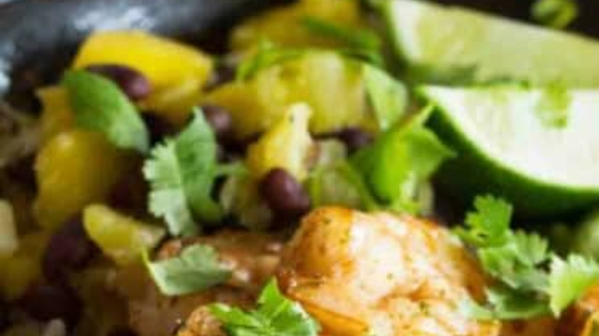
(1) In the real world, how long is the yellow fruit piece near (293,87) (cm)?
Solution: About 2.6 cm
